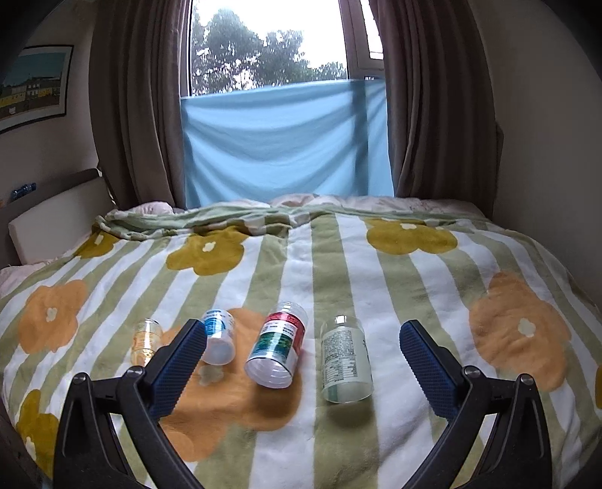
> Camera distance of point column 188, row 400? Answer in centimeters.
25 cm
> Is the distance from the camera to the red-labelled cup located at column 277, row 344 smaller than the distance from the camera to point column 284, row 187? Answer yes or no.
yes
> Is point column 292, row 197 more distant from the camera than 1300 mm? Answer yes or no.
no
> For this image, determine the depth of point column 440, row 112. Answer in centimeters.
73 cm
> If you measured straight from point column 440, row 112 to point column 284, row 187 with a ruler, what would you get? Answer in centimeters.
85 cm
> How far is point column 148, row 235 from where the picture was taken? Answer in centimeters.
71 cm
